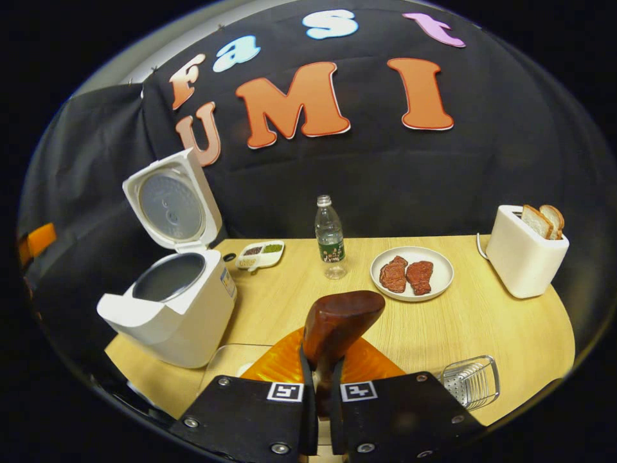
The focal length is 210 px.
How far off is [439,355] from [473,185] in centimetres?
60.3

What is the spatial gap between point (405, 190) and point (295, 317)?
0.54 meters

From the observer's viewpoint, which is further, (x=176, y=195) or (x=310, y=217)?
(x=310, y=217)

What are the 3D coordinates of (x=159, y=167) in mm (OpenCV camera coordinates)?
(-311, -151, 323)

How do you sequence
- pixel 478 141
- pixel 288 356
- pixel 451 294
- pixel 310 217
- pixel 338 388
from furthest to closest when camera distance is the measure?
pixel 310 217
pixel 478 141
pixel 451 294
pixel 288 356
pixel 338 388

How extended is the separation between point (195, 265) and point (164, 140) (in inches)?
34.84

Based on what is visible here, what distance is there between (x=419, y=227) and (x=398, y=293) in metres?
0.36

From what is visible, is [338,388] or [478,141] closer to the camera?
[338,388]

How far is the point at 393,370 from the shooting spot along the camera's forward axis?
7.4 cm

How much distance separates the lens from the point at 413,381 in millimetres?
56

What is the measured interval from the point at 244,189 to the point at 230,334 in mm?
603

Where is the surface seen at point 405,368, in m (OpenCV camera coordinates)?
(0.153, 0.253, 0.234)

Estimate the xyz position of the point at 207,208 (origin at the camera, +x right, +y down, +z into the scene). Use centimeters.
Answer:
(-19.9, -5.3, 37.0)

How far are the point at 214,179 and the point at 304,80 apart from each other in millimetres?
569

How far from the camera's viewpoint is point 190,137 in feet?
2.36

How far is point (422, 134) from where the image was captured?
497 millimetres

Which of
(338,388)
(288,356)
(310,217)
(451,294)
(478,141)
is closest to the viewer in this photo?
(338,388)

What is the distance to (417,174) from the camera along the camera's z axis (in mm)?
571

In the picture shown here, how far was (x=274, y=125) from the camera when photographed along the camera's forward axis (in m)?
0.60

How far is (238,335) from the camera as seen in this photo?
376 millimetres

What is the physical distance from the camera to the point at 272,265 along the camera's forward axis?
63.3 cm

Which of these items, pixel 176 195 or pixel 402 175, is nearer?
pixel 176 195

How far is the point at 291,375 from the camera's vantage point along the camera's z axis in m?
0.08
